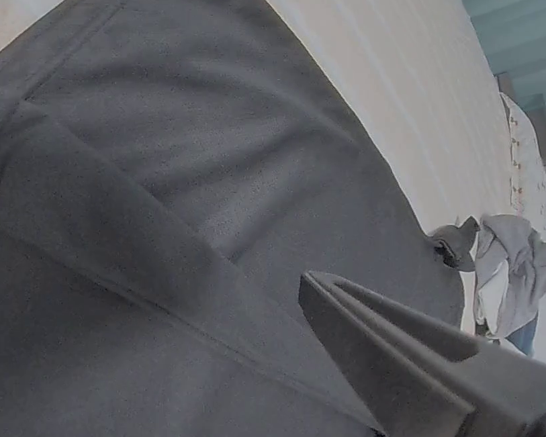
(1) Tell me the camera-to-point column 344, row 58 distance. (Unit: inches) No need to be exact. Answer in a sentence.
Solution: Point column 344, row 58 lies at roughly 11 in from the camera.
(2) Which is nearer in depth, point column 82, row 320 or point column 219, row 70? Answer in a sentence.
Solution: Of the two, point column 82, row 320 and point column 219, row 70, the one nearest the camera is point column 82, row 320.
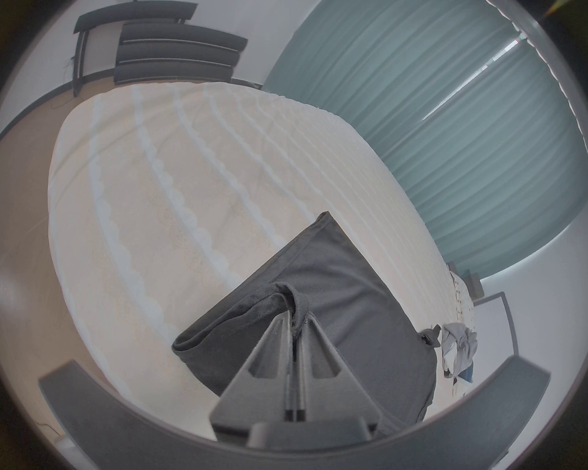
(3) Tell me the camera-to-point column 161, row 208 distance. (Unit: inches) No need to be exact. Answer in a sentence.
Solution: Point column 161, row 208 lies at roughly 5 in from the camera.
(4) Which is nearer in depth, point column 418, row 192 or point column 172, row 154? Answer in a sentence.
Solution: Of the two, point column 418, row 192 and point column 172, row 154, the one nearest the camera is point column 172, row 154.
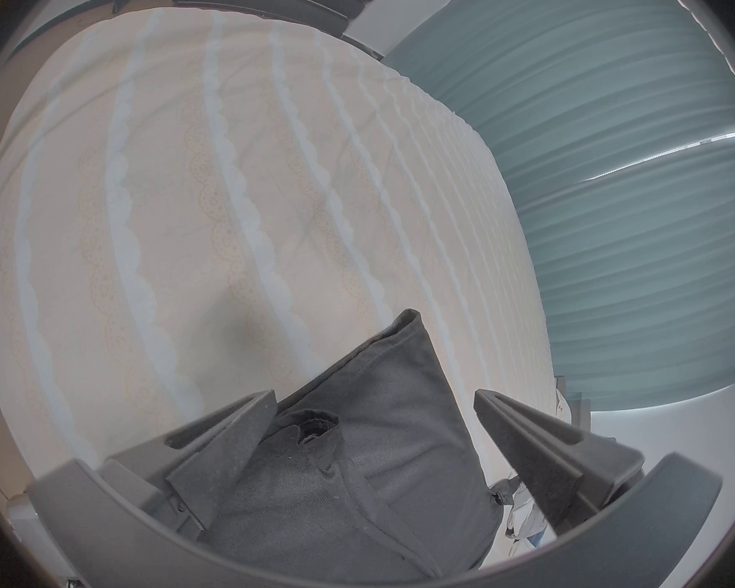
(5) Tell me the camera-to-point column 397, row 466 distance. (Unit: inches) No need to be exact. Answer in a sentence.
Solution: Point column 397, row 466 lies at roughly 6 in from the camera.
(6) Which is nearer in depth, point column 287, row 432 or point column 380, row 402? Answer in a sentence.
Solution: Of the two, point column 287, row 432 and point column 380, row 402, the one nearest the camera is point column 287, row 432.
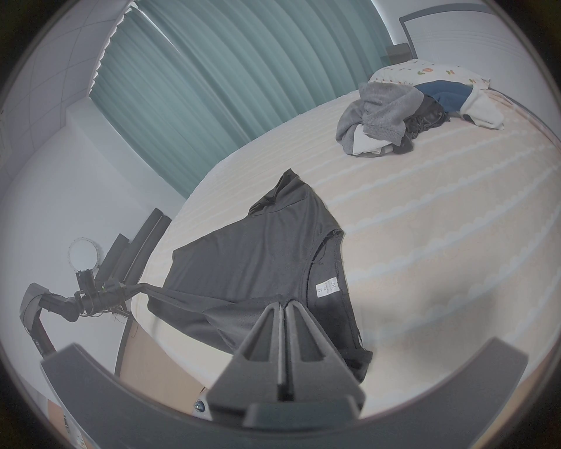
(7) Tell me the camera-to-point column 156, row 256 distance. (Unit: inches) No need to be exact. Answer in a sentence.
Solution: Point column 156, row 256 lies at roughly 28 in from the camera.
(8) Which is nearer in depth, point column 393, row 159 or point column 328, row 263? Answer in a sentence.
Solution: Of the two, point column 393, row 159 and point column 328, row 263, the one nearest the camera is point column 328, row 263.
